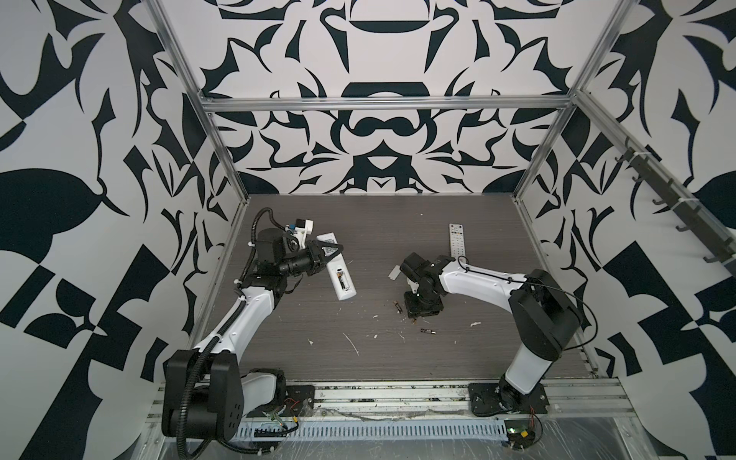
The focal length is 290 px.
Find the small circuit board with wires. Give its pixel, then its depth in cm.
(521, 434), 71.0 cm
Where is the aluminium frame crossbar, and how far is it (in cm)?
(207, 103), 93.9 cm
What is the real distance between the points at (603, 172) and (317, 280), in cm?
85.9
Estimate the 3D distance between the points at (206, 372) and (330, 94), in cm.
83.0
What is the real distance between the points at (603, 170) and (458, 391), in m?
0.743
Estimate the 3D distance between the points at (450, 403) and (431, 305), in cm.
25.1
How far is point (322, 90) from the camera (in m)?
0.937
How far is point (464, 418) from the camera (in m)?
0.728
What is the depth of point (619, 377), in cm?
78.0
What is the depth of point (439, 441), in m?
0.697
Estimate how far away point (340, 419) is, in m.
0.724
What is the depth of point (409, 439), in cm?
70.0
